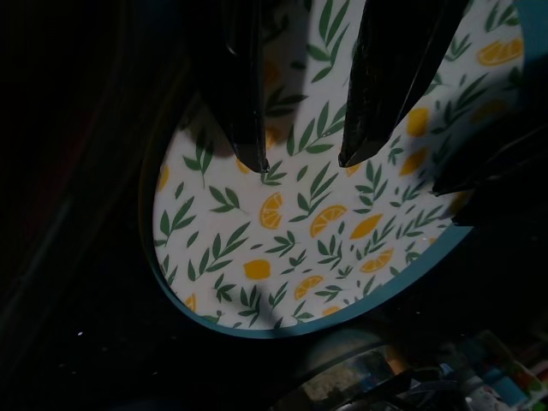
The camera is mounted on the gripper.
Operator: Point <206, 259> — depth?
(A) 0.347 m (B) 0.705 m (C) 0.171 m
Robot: C
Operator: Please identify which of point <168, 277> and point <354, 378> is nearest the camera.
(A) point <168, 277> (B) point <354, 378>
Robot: A
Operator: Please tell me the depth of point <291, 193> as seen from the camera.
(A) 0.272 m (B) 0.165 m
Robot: B
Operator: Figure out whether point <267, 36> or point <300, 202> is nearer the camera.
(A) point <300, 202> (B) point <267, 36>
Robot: B
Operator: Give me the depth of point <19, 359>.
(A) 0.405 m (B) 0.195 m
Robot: B
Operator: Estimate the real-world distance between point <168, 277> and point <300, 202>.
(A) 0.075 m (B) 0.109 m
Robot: A
